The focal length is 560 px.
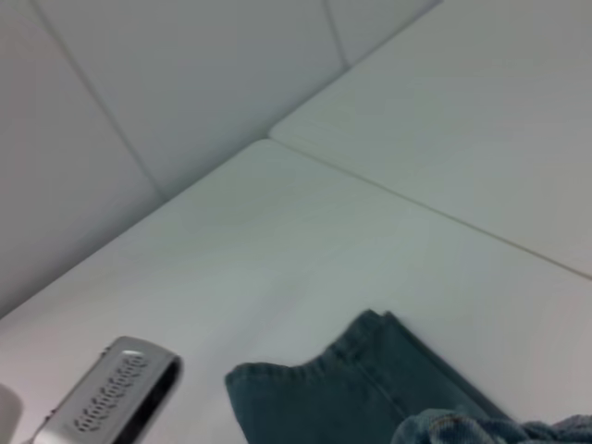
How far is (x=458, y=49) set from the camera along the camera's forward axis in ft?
2.93

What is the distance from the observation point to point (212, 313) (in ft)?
2.13

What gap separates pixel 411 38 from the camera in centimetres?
98.6

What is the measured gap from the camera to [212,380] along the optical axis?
1.884 feet

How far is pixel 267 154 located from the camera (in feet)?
2.86

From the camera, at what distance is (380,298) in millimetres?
572

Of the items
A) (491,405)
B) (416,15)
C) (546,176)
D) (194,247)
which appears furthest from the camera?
(416,15)

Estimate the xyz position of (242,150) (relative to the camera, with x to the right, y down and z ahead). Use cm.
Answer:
(-9.7, -11.9, 90.9)

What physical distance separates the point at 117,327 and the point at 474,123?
1.708 ft

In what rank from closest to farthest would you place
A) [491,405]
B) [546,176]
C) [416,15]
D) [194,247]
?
[491,405], [546,176], [194,247], [416,15]

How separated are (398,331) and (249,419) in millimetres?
158

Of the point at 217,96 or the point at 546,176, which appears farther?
the point at 217,96

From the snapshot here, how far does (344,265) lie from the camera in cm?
62.8

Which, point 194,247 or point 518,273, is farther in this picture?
point 194,247

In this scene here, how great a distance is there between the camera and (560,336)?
47.0 cm

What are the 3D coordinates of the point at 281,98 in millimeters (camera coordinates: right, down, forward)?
(-34, -209, 935)

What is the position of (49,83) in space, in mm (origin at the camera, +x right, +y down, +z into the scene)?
(-325, -180, 728)

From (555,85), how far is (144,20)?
0.55 m

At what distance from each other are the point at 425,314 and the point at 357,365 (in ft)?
0.27

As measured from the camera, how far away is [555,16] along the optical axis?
0.86 metres

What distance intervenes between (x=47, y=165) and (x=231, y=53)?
30.9cm

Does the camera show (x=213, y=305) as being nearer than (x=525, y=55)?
Yes

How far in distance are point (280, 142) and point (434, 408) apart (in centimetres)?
52.8
